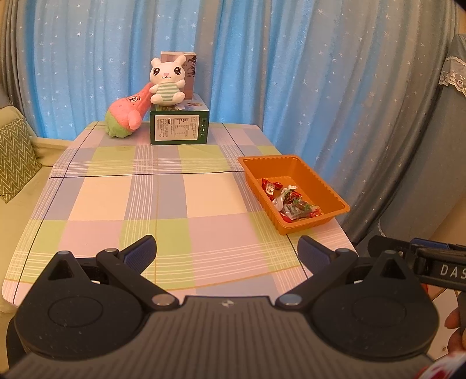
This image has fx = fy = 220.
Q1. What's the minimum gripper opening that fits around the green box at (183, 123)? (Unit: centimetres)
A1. About 14.4 cm.

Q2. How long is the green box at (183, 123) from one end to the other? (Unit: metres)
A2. About 0.203 m.

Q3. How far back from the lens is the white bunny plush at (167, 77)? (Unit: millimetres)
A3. About 645 mm.

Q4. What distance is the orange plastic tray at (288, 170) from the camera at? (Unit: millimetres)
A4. About 678 mm.

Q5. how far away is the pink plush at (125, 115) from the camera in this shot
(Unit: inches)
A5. About 27.2 in.

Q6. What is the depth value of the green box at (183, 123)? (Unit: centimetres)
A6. About 71.3 cm.

